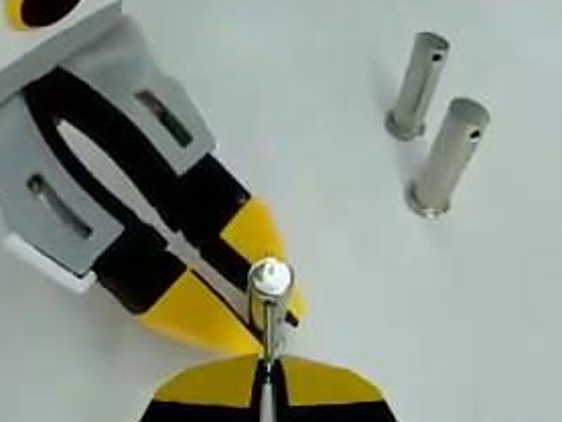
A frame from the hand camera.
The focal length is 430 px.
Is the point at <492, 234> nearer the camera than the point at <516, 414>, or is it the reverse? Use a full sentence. Comparing the point at <492, 234> and the point at <516, 414>, the smaller distance from the camera belongs to the point at <516, 414>.
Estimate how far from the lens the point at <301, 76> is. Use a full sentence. From the lens, the point at <301, 76> is about 28.2 cm away.
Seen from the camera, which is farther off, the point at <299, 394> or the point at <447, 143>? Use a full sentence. In terms of distance to the camera, between the point at <299, 394> and the point at <447, 143> the larger belongs to the point at <447, 143>.
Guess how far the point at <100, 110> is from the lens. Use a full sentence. From the viewpoint of this photo, the point at <100, 110> is 13.5 cm away.
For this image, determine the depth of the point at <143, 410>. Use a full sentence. From the lens, the point at <143, 410> is about 15.2 cm away.
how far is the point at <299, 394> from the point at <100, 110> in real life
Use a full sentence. The segment joining the point at <100, 110> and the point at <299, 394> has a length of 10.9 cm.
